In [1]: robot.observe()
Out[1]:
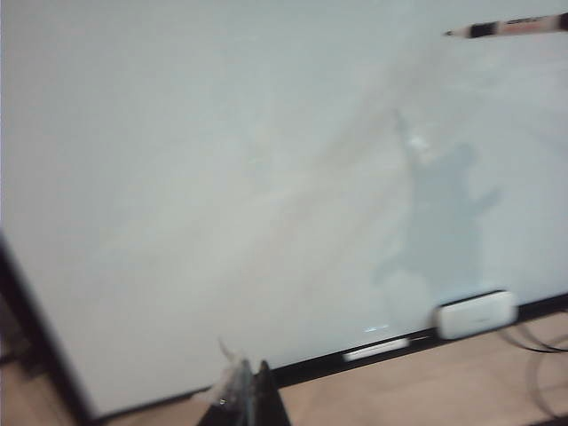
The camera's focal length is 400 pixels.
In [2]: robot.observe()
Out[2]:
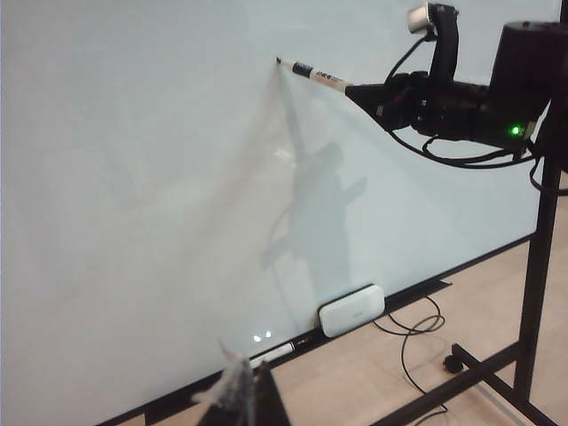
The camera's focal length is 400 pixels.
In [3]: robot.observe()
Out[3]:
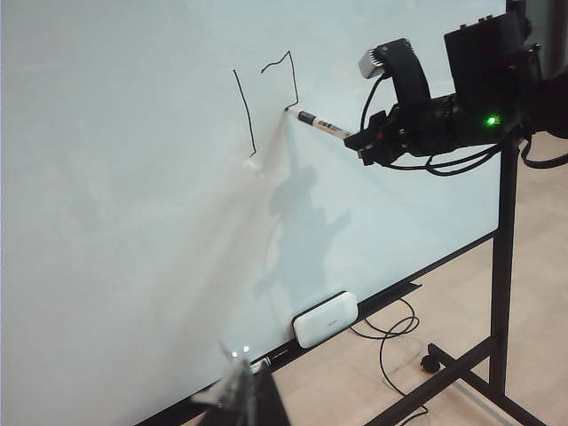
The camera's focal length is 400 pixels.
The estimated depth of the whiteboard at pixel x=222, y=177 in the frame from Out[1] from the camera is 58 centimetres.
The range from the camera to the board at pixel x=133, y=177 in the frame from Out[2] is 53 centimetres.
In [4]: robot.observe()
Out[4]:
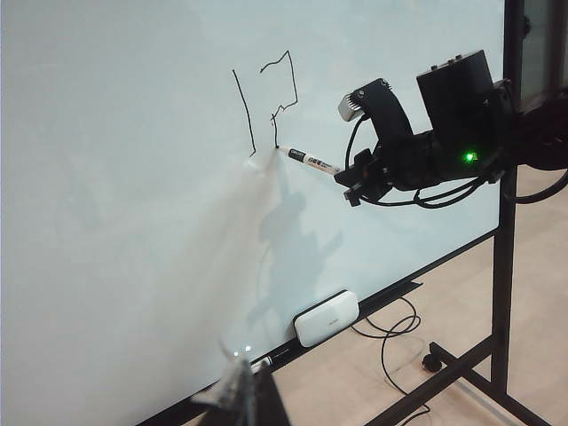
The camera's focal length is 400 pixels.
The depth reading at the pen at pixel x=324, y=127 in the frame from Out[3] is 55 centimetres.
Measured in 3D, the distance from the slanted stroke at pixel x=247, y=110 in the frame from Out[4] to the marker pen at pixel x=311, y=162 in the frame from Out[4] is 12 centimetres.
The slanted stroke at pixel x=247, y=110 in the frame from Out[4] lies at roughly 57 centimetres from the camera.
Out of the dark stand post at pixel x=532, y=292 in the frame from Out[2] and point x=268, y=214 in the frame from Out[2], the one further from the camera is the dark stand post at pixel x=532, y=292 in the frame from Out[2].
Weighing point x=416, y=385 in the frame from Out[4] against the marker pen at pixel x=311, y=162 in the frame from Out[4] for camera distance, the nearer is the marker pen at pixel x=311, y=162 in the frame from Out[4].
